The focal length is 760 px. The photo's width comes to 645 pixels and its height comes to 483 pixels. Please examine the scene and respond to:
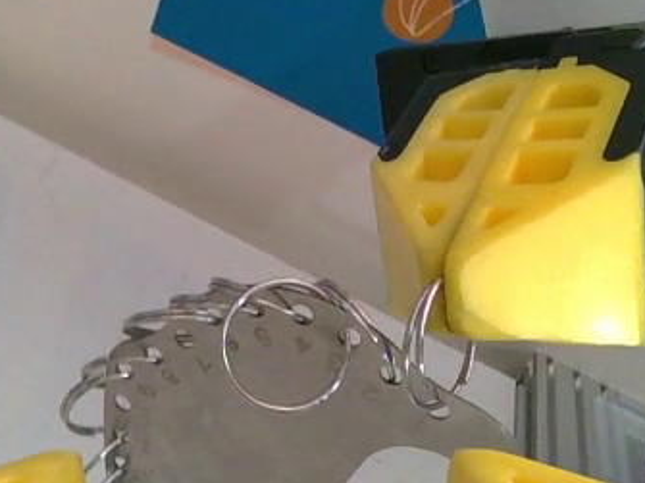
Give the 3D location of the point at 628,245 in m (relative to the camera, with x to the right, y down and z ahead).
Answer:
(0.050, 0.001, 0.130)

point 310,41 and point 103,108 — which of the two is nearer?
point 310,41

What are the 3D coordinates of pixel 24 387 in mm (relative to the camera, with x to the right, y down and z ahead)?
(-206, 101, 511)

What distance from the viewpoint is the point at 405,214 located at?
0.452 feet

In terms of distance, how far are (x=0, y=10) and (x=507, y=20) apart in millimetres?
709

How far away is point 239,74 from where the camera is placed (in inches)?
28.98

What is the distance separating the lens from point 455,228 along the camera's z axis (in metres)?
0.13

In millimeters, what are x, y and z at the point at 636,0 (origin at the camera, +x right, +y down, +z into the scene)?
(74, -57, 182)

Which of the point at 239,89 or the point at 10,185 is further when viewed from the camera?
the point at 239,89

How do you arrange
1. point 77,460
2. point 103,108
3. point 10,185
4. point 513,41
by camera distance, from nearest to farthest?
point 77,460, point 513,41, point 10,185, point 103,108

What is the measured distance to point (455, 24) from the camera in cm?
66.8

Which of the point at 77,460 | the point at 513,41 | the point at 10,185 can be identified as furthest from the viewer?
the point at 10,185

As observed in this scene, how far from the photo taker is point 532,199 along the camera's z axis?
0.13m

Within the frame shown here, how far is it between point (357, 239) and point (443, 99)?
62.4cm

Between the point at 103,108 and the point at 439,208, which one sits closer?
the point at 439,208

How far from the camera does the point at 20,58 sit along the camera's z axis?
78.2 centimetres

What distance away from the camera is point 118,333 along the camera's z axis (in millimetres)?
584

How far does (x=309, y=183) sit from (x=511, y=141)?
633mm

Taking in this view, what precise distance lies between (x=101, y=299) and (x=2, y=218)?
119 mm

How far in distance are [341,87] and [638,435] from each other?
17.35 inches

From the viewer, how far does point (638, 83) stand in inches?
5.79

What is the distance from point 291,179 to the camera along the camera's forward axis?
0.78 metres

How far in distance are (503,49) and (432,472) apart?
1.585 feet
